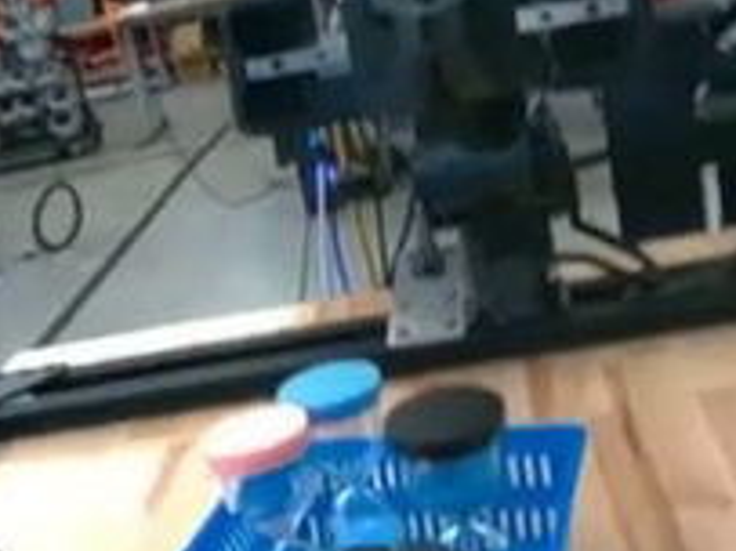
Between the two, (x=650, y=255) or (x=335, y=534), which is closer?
(x=335, y=534)

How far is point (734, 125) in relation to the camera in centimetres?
99.5

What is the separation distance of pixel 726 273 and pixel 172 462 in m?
0.353

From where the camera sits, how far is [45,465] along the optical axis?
711 mm

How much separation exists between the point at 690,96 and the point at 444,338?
399 millimetres

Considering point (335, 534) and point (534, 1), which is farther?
point (534, 1)

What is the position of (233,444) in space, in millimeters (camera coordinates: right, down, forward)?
(-53, 66, 450)

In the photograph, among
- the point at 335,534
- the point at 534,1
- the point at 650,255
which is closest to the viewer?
the point at 335,534

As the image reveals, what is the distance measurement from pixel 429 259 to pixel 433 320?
71 mm

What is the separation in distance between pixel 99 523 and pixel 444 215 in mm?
275

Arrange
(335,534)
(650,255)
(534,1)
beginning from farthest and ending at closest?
(650,255) > (534,1) > (335,534)

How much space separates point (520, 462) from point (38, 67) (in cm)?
521.8

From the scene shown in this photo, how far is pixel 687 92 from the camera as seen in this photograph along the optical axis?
3.311ft

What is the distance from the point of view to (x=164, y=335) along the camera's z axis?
872mm

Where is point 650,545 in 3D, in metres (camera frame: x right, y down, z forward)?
(0.122, 0.117, 0.509)

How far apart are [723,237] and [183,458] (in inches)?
16.06

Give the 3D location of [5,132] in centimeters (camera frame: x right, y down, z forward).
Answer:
(-171.0, -66.8, 549.0)

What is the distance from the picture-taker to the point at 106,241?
4.557 m

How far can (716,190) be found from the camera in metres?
1.036

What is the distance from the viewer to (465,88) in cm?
52.4

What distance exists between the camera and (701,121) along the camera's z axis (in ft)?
3.312

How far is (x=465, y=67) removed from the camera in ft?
1.690
